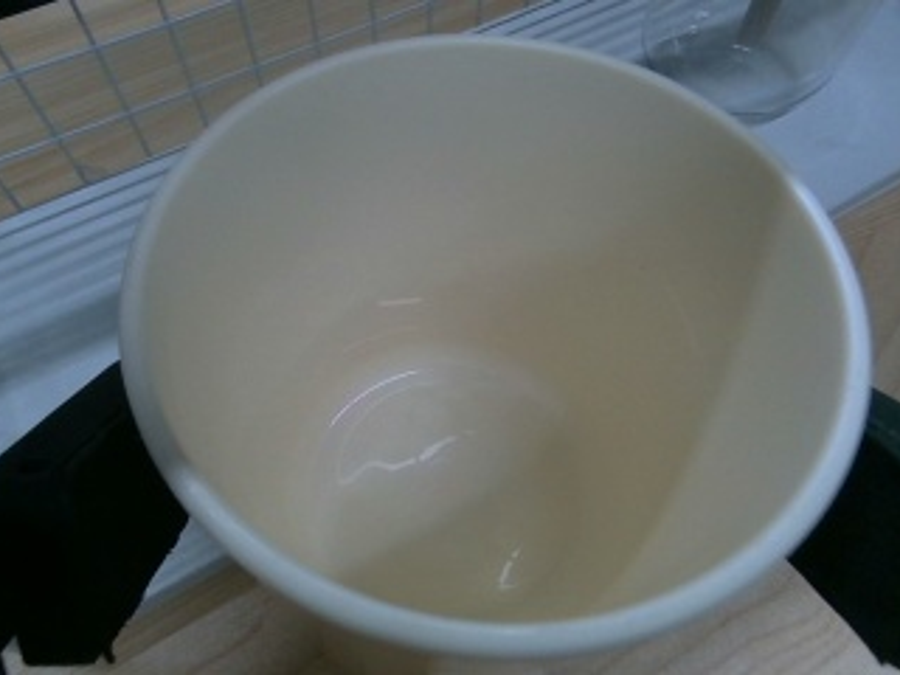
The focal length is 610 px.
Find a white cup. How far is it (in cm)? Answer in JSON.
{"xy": [496, 372], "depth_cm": 14.1}
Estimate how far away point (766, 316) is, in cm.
8.1
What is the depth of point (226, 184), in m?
0.083
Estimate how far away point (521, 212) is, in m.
0.107
